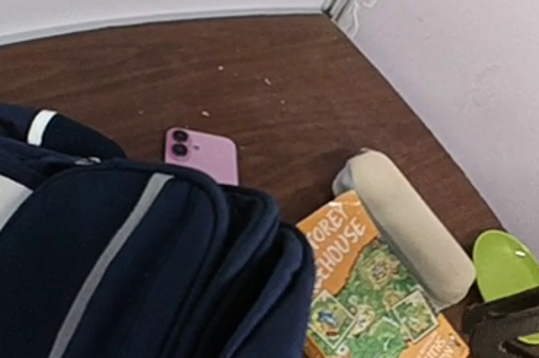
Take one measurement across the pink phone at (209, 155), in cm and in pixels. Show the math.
Real span: about 7.0 cm
Endpoints: (165, 141), (236, 164)
Apparent span = sqrt((236 - 165)^2 + (164 - 141)^2) = 75 px
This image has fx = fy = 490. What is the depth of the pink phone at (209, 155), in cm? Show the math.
Depth = focal length * real span / apparent span = 490 * 7.0 / 75 = 45.7 cm
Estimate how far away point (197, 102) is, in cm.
50.2
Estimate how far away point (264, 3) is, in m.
0.67
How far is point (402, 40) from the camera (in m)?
0.70
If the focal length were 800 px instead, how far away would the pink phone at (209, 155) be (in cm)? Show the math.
Depth = focal length * real span / apparent span = 800 * 7.0 / 75 = 74.7 cm
